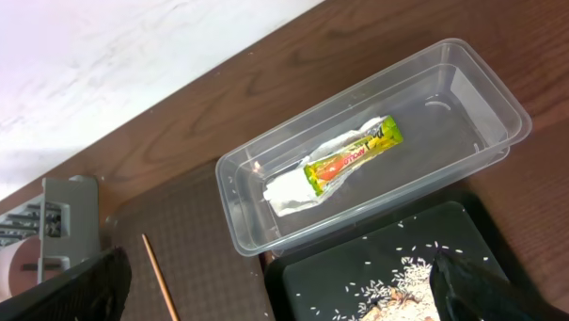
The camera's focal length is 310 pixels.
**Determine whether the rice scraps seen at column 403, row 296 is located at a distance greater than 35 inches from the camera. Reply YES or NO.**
NO

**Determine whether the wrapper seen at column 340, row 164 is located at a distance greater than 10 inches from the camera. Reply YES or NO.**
YES

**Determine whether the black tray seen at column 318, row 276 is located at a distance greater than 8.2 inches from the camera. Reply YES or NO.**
YES

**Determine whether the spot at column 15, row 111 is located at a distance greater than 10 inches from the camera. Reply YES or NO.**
YES

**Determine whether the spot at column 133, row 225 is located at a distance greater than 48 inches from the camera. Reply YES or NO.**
NO

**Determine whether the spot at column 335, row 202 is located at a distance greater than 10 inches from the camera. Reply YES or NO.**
YES

